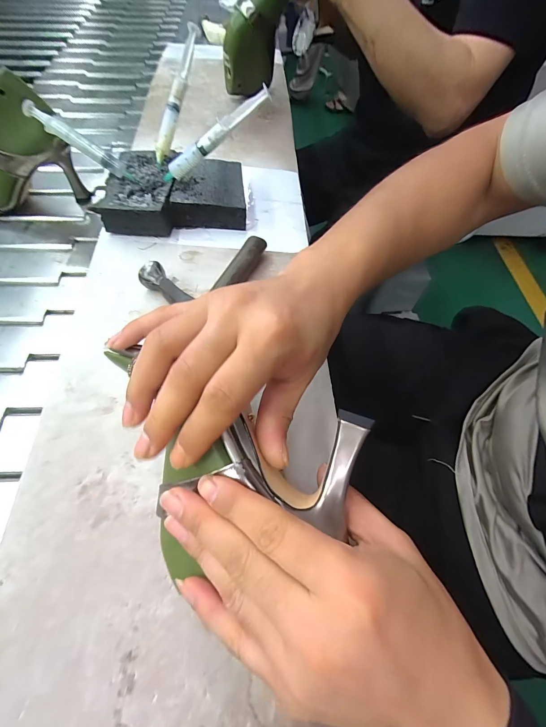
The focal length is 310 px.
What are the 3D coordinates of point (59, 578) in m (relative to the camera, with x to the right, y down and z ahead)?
(-0.142, 0.143, 0.205)

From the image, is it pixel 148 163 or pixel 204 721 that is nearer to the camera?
pixel 204 721

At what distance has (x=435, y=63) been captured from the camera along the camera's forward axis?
0.411m

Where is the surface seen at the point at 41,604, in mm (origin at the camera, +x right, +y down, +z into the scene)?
(-149, 155, 198)

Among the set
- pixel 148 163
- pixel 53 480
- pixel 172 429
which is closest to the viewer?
pixel 172 429

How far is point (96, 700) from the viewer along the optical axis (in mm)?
177

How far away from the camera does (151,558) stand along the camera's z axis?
0.706 ft

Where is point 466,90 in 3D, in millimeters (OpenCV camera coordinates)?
(276, -390, 440)

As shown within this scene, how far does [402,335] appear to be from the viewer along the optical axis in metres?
0.435

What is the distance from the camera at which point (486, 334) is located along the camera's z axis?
1.353ft

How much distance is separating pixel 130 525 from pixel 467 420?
1.160 feet

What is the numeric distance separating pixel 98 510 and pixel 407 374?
0.374 m

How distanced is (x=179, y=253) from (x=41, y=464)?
24.9 centimetres

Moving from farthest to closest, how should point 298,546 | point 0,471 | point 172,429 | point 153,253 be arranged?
point 153,253, point 0,471, point 172,429, point 298,546

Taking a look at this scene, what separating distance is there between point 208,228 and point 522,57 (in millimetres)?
627

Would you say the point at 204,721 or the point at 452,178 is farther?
the point at 452,178

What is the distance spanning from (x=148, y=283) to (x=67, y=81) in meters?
0.762

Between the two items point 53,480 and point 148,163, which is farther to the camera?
point 148,163

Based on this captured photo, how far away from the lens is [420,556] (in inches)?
6.47

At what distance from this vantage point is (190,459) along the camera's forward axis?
0.169 metres

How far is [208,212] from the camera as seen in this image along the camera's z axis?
0.362 meters

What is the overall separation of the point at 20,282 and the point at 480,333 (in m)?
0.609

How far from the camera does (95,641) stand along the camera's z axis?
0.624 ft
